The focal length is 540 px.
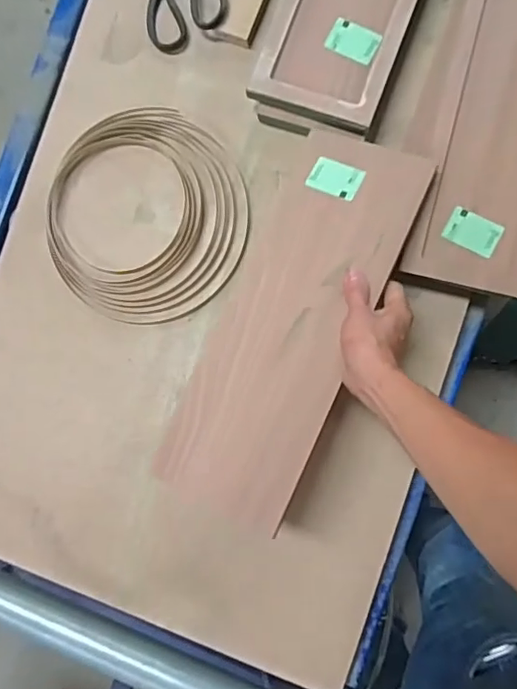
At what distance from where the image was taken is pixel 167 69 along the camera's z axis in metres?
0.729

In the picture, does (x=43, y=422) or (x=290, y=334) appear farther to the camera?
(x=43, y=422)

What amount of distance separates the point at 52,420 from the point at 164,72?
0.489 m

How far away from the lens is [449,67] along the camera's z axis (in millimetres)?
641

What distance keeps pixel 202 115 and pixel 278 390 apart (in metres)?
0.387

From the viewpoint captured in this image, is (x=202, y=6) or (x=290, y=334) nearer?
(x=290, y=334)

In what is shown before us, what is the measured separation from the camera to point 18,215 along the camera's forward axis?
737 mm

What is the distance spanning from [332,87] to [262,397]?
1.283 ft

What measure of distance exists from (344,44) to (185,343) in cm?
41.9

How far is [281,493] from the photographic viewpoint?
1.833 feet

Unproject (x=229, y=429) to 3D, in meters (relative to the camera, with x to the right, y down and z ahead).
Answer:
(-0.031, 0.092, 0.583)

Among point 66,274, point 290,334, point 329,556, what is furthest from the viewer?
point 66,274

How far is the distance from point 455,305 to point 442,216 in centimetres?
10.8

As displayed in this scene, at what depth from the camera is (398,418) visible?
1.559ft

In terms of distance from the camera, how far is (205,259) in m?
0.704

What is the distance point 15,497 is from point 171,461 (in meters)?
0.264

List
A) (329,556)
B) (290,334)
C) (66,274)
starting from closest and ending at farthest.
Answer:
(290,334) < (329,556) < (66,274)

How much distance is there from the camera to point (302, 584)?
2.166 ft

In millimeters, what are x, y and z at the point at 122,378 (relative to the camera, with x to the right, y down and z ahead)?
(-178, 44, 706)

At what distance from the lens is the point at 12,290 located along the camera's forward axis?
2.380ft

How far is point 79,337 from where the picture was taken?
2.343 ft

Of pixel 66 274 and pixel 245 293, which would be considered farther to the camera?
pixel 66 274

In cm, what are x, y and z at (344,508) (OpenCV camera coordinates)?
(10.4, 19.9, 65.6)
